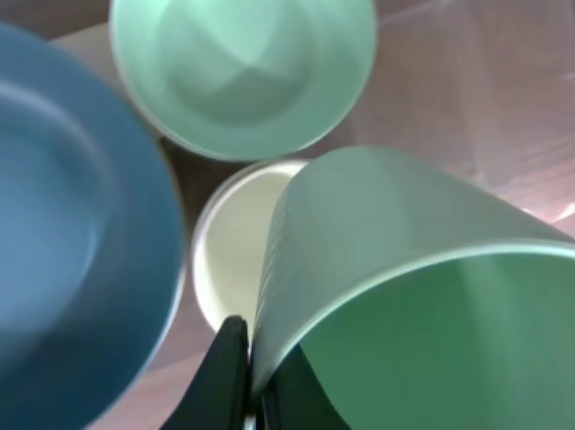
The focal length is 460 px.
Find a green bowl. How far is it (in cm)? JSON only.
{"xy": [245, 17], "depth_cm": 25.7}
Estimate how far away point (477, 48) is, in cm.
30.1
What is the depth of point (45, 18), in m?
0.255
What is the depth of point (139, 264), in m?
0.235
